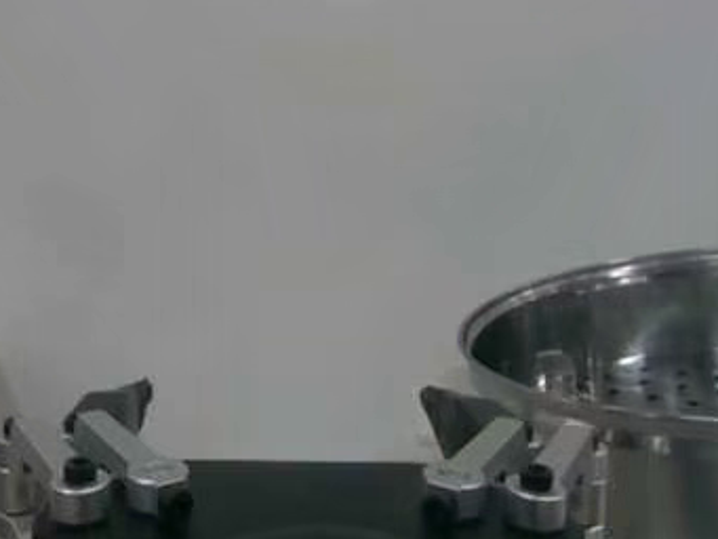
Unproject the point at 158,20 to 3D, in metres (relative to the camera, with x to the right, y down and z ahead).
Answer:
(-0.199, -0.248, 0.656)

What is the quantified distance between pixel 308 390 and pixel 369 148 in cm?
25.7

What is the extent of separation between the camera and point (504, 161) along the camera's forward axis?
2.290 feet

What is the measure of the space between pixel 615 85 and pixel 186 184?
428mm

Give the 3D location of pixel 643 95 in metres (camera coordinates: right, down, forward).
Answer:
(0.268, -0.167, 0.692)

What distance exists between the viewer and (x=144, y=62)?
2.173 ft

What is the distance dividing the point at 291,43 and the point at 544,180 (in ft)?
0.923

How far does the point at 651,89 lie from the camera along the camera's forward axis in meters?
0.692

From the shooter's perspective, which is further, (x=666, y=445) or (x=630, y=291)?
(x=630, y=291)

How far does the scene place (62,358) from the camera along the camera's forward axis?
710 millimetres

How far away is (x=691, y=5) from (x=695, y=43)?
0.035 meters

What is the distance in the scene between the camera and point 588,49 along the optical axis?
2.238 feet

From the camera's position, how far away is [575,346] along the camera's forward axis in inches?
20.25

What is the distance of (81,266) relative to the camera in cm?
69.4

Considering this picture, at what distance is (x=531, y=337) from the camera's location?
50.3 cm

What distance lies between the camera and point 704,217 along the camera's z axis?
71.7 cm

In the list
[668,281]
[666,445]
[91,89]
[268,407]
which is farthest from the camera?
[268,407]

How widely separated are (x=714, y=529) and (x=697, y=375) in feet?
0.788

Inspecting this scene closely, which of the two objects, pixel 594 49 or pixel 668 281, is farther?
pixel 594 49

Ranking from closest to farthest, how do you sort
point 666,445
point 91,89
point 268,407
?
point 666,445 < point 91,89 < point 268,407

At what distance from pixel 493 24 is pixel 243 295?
0.363 metres

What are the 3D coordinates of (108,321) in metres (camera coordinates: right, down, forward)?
(-0.265, 0.055, 0.706)

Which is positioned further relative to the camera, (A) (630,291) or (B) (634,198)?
(B) (634,198)
